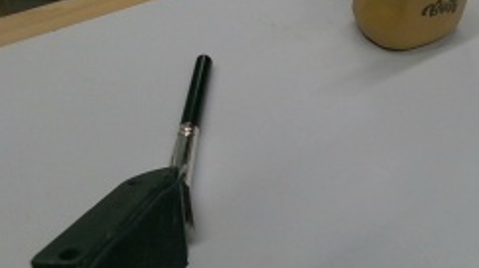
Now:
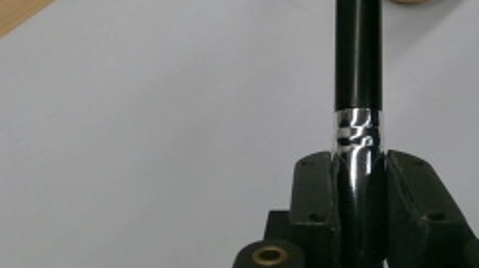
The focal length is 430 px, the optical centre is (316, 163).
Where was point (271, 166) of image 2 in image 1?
[251, 137]
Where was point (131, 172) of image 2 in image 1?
[134, 125]
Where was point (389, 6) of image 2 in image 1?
[373, 47]
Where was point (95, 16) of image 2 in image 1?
[144, 25]
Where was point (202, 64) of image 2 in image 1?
[217, 64]
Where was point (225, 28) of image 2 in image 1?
[243, 45]
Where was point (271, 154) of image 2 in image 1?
[253, 129]
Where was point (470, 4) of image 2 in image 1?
[441, 58]
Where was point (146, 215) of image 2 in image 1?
[136, 155]
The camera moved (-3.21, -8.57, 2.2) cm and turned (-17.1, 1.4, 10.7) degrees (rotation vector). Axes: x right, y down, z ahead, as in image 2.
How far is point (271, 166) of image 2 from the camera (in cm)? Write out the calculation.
Match in image 1: (251, 137)
Lens distortion: small
Corrected for the turn = (251, 137) rotated by (17.1, -1.4, -10.7) degrees = (219, 17)
Shift in y = 17 - 166 = -149 px
Pixels from centre = 17 - 163 = -146 px
Depth = (focal length * move down - pixels from centre * move ahead) / shift = (430 * (-8.57) - (-146) * 2.2) / (-149) = (-3685.1 - (-321.2)) / (-149) = -3363.9 / (-149) = 22.6 cm
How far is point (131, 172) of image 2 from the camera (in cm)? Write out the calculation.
Match in image 1: (134, 125)
Lens distortion: small
Corrected for the turn = (134, 125) rotated by (17.1, -1.4, -10.7) degrees = (93, 27)
Shift in y = 27 - 172 = -145 px
Pixels from centre = 27 - 163 = -136 px
Depth = (focal length * move down - pixels from centre * move ahead) / shift = (430 * (-8.57) - (-136) * 2.2) / (-145) = (-3685.1 - (-299.2)) / (-145) = -3385.9 / (-145) = 23.4 cm
